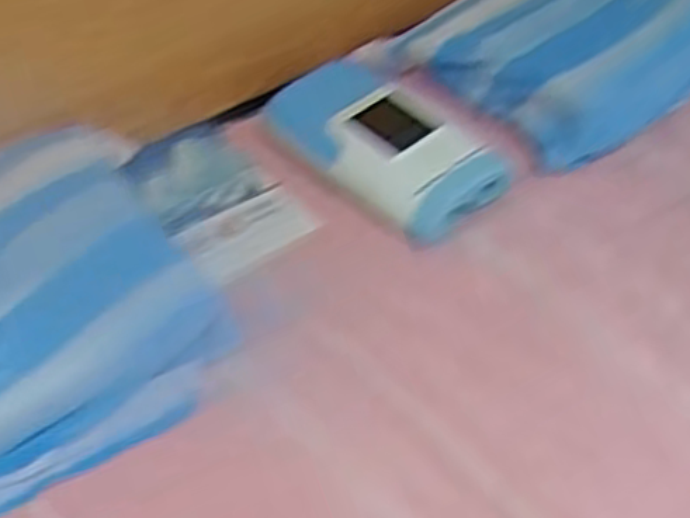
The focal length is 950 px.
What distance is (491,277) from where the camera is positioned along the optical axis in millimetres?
1028

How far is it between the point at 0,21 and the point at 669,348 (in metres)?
0.759

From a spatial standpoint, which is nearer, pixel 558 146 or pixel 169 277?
pixel 169 277

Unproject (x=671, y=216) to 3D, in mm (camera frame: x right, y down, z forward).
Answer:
(391, -51, 1129)

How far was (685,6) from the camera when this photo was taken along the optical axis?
50.86 inches

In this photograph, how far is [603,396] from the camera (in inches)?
36.41

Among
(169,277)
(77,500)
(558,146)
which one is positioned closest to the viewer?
(77,500)

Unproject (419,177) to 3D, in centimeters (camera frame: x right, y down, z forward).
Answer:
(8.6, -9.4, 109.6)

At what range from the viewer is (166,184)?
3.652 ft

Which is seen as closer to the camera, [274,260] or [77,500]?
[77,500]

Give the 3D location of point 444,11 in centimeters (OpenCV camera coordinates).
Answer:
(13.5, -33.5, 128.8)

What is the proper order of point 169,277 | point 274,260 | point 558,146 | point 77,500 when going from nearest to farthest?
point 77,500 < point 169,277 < point 274,260 < point 558,146

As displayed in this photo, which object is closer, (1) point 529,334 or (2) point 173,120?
(1) point 529,334

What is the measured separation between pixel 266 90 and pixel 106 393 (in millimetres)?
480

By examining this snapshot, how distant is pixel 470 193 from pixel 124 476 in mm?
493

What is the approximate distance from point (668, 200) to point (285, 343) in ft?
1.680

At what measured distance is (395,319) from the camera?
3.237 ft

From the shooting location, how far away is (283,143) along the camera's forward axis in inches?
45.74

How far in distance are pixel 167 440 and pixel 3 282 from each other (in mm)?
215

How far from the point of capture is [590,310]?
3.286ft

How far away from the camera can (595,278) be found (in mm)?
1039

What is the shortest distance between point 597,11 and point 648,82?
133 mm

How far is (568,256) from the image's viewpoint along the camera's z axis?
105.8cm
